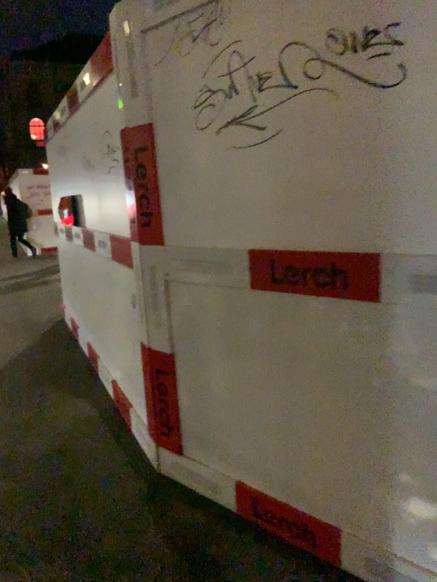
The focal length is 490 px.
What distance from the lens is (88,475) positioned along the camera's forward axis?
7.94ft

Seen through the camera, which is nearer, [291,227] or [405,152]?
[405,152]

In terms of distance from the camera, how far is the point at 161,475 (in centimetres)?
239

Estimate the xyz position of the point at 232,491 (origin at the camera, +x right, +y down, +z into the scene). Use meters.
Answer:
(0.06, 0.88, 2.08)

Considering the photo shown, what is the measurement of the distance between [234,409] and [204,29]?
4.79 feet

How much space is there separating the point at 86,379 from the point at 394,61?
3.09 meters

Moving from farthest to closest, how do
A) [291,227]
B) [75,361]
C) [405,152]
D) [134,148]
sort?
1. [75,361]
2. [134,148]
3. [291,227]
4. [405,152]

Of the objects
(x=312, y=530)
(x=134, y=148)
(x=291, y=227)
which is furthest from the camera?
(x=134, y=148)

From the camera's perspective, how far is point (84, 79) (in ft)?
9.51

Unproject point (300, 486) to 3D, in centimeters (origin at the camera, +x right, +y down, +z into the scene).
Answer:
(31, 76, 183)

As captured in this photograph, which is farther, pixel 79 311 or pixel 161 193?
pixel 79 311

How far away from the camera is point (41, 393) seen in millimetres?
3475

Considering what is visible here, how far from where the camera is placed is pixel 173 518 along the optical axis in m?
2.05

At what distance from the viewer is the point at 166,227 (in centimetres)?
211

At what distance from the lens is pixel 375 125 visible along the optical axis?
4.51ft

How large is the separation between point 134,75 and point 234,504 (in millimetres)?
1868

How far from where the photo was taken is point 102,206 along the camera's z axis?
3039mm

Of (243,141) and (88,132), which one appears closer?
(243,141)

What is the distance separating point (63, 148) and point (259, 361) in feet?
11.2

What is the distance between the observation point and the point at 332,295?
1571 millimetres

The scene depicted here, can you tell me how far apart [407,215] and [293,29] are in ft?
2.24

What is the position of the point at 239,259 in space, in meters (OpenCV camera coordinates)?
(0.08, -0.10, 1.83)

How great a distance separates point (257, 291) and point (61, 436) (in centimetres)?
170
